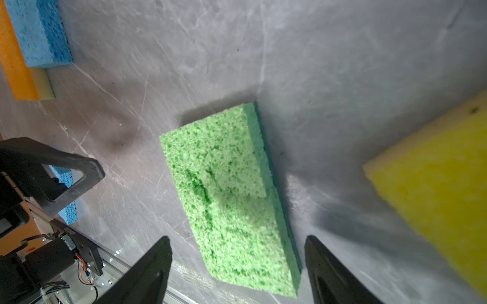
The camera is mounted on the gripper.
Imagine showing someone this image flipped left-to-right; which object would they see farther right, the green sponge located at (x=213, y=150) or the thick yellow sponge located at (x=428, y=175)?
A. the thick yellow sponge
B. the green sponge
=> B. the green sponge
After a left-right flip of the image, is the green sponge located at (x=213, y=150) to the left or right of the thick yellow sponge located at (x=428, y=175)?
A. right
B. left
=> A. right
